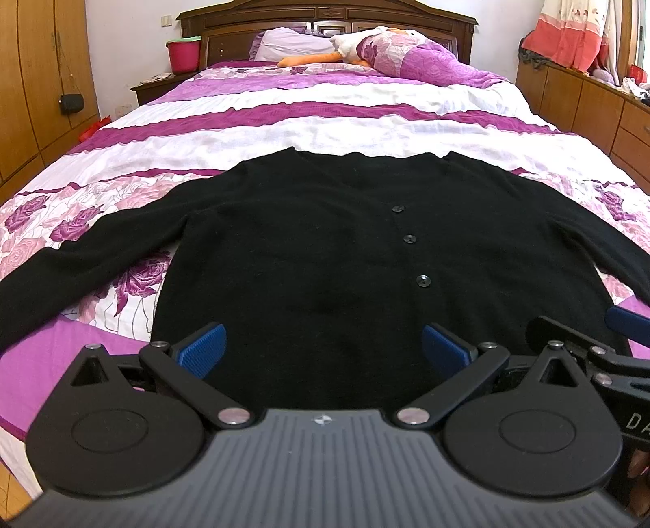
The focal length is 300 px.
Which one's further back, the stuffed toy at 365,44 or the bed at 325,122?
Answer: stuffed toy
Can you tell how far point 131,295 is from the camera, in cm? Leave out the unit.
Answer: 22.8
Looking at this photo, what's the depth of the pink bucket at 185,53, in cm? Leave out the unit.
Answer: 156.4
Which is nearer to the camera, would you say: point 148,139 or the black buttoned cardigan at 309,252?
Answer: black buttoned cardigan at 309,252
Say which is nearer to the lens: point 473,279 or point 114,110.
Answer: point 473,279
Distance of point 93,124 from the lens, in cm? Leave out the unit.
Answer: 184.8
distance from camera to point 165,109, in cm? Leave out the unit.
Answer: 83.5
